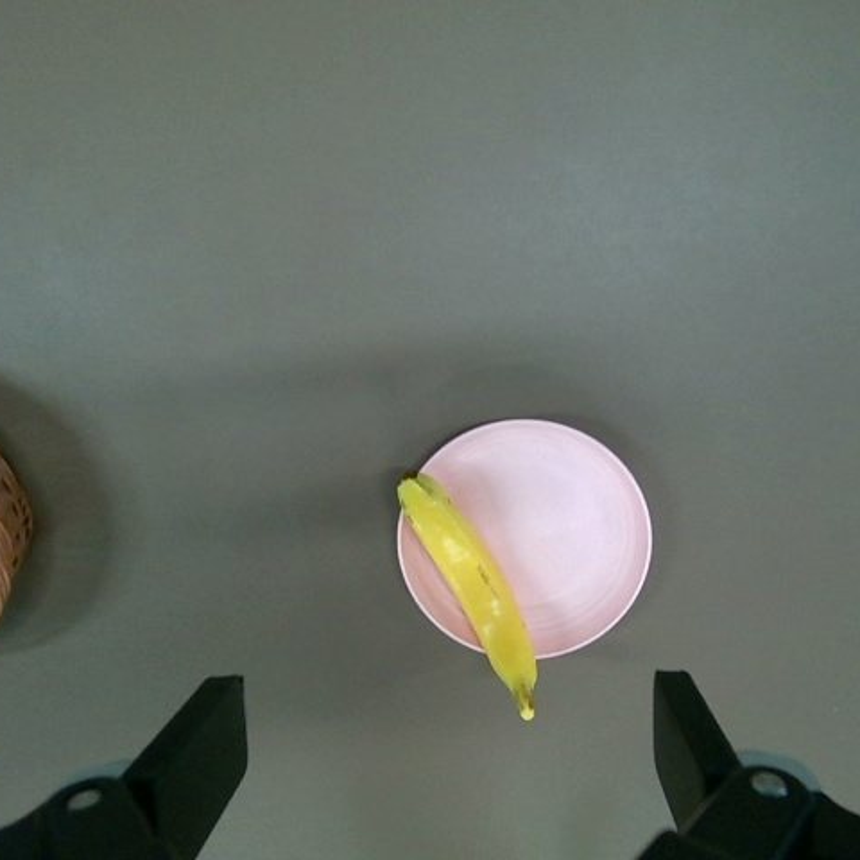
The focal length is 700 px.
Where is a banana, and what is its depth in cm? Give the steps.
Pixel: (468, 588)
Endpoints: (415, 477), (535, 685)
Apparent size = √((535 - 415)² + (685 - 477)²) = 240 px
Physical size ≈ 17.9 cm
Distance from the camera = focal length · physical size / apparent size = 700 · 17.9 / 240 = 52.2 cm
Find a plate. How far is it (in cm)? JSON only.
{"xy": [567, 516], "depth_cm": 55.1}
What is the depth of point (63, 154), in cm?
51.0
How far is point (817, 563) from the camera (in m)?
0.557
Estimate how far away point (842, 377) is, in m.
0.525
